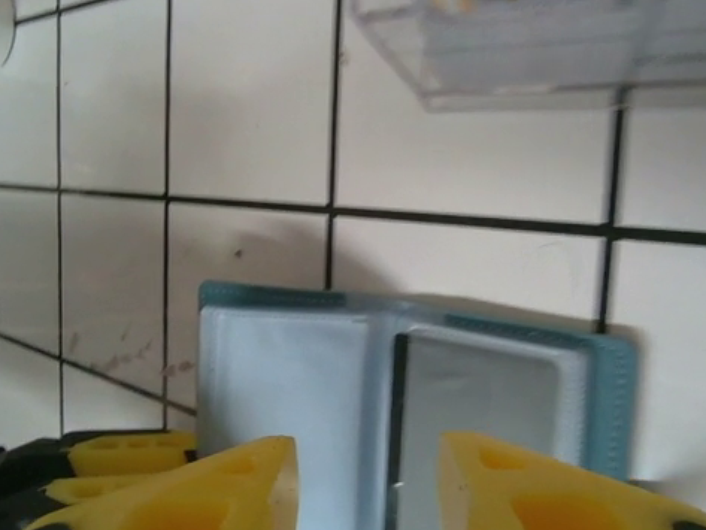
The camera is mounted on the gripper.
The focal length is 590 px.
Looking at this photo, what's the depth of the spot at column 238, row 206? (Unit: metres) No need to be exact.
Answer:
Looking through the camera, the spot at column 238, row 206 is about 0.25 m away.
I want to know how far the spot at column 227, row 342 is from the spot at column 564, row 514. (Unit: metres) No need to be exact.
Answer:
A string stretched from the spot at column 227, row 342 to the spot at column 564, row 514 would measure 0.15 m.
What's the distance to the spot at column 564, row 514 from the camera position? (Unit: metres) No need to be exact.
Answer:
From where the picture was taken, the spot at column 564, row 514 is about 0.07 m away.
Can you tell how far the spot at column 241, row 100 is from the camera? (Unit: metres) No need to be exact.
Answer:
In this image, the depth of the spot at column 241, row 100 is roughly 0.25 m.
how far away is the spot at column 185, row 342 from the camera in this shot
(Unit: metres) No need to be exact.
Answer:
The spot at column 185, row 342 sits 0.28 m from the camera.
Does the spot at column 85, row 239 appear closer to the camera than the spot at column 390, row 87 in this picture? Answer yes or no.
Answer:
no
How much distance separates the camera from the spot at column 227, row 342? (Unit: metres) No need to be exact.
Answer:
The spot at column 227, row 342 sits 0.20 m from the camera.
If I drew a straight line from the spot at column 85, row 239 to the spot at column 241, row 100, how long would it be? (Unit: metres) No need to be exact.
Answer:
As the crow flies, the spot at column 85, row 239 to the spot at column 241, row 100 is 0.14 m.
